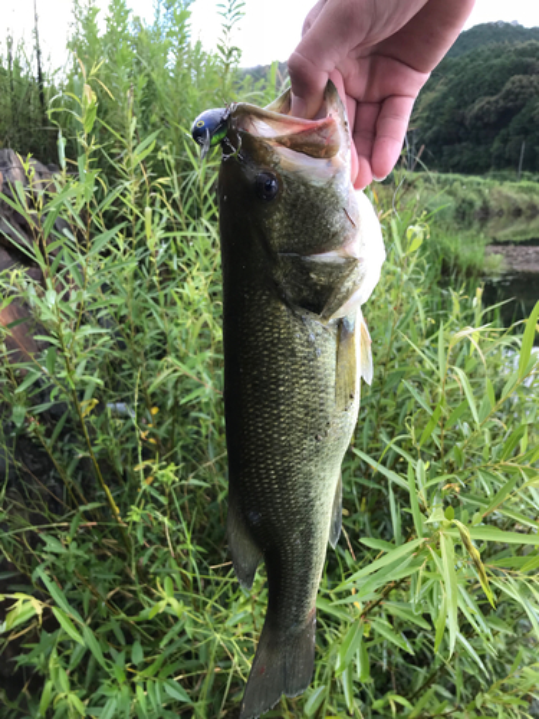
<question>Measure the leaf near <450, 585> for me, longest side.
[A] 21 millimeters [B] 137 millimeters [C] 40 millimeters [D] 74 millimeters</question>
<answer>D</answer>
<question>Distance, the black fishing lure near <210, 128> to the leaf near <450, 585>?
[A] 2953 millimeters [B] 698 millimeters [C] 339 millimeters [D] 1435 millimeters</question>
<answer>C</answer>
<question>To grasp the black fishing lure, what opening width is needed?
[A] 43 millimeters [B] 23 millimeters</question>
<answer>B</answer>
